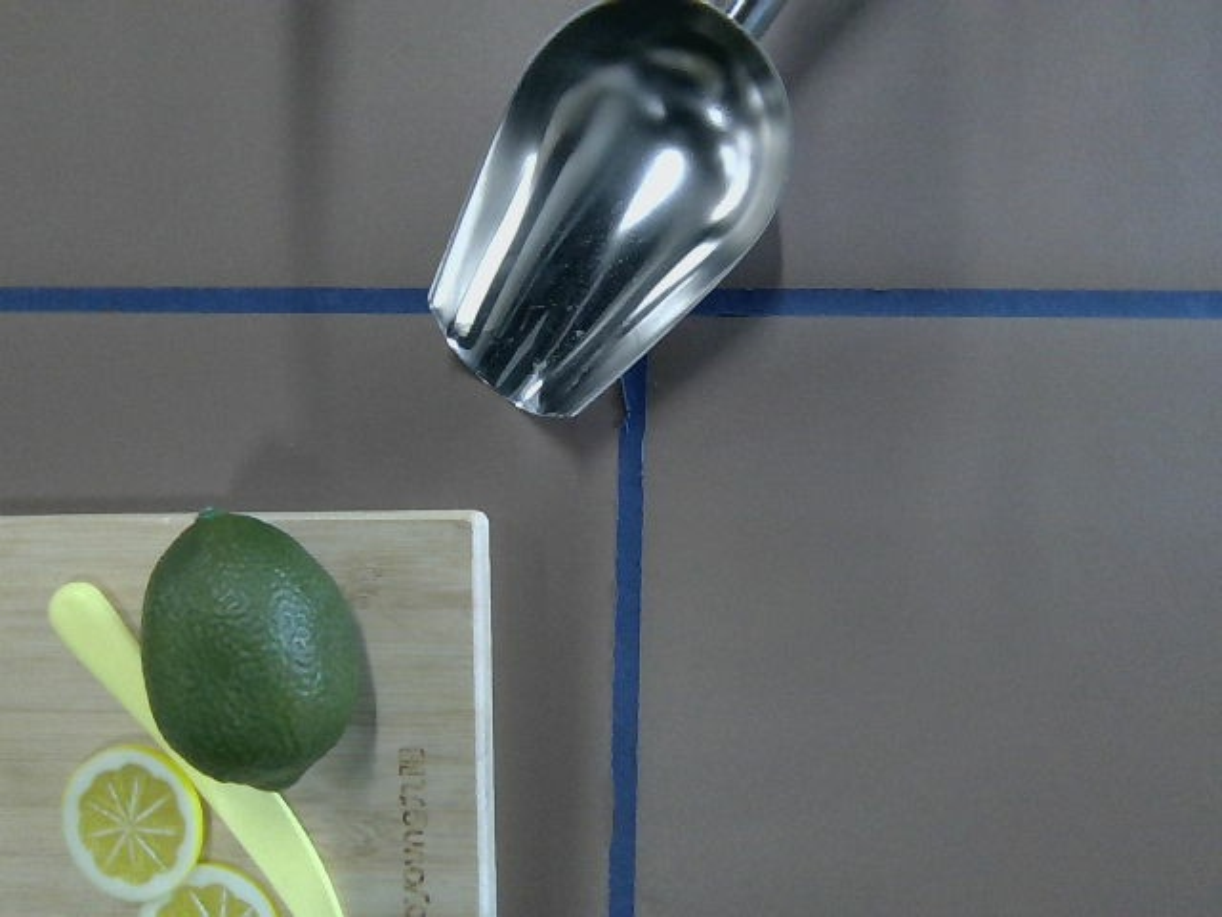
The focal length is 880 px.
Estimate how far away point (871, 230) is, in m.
0.326
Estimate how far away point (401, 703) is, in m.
0.327
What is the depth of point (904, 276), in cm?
32.5
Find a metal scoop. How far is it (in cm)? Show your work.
Position in the image: (631, 180)
Endpoints: (496, 133), (749, 249)
Size in pixels = √((749 − 496)² + (249 − 133)²) = 278 px
True size ≈ 9.6 cm
Depth = focal length × true size ÷ size in pixels = 880 × 9.6 ÷ 278 = 30.4 cm
